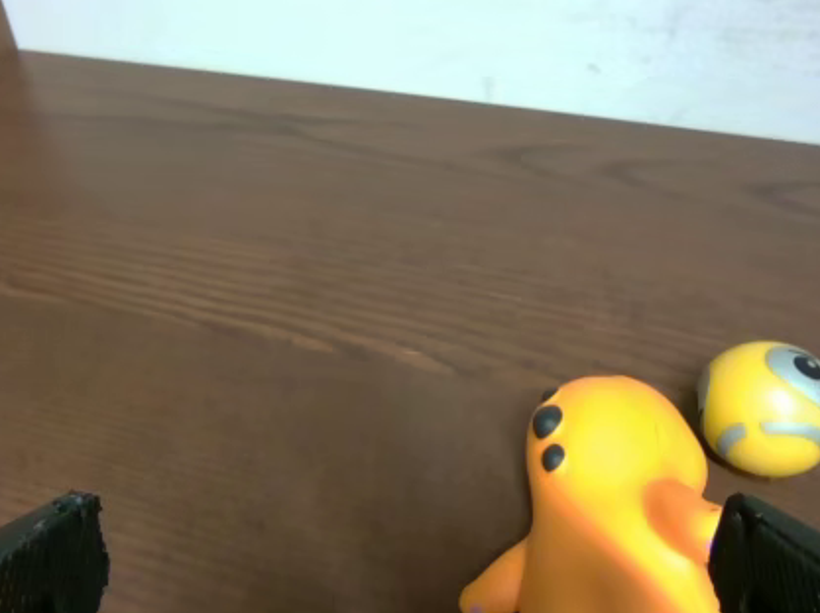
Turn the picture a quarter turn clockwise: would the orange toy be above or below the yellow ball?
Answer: above
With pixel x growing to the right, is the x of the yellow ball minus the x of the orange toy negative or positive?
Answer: positive
